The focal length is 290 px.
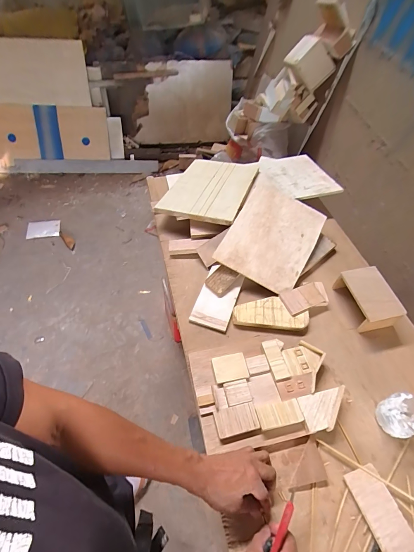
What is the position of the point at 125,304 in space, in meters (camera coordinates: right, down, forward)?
(-0.439, 0.155, 1.568)

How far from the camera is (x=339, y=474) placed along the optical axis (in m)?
0.495

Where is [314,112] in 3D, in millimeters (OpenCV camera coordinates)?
(508, -776, 1376)

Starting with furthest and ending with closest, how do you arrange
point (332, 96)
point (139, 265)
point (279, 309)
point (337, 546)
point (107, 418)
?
1. point (139, 265)
2. point (332, 96)
3. point (279, 309)
4. point (337, 546)
5. point (107, 418)

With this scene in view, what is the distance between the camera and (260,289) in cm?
70.7

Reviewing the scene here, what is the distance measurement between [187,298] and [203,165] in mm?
479

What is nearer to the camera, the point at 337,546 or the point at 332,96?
the point at 337,546

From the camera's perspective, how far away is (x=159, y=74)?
1.861 m

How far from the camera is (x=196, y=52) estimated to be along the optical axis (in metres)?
1.967

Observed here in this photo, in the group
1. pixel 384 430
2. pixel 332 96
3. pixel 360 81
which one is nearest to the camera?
pixel 384 430

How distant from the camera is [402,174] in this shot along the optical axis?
911 mm

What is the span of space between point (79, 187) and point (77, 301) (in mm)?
1040

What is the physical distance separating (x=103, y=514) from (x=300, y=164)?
0.987 meters

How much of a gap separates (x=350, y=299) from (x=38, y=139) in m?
2.085

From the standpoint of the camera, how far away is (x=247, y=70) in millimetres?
2109

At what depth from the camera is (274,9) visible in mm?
1636

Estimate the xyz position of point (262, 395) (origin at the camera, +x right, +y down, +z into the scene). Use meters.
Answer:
(0.107, 0.229, 0.555)

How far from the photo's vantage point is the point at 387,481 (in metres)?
0.488

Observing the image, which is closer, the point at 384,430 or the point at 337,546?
the point at 337,546

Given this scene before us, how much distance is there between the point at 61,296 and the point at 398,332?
1445 mm

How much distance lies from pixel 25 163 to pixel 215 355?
2147mm

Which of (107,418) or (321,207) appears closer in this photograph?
(107,418)

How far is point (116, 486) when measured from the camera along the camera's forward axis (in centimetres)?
45.1
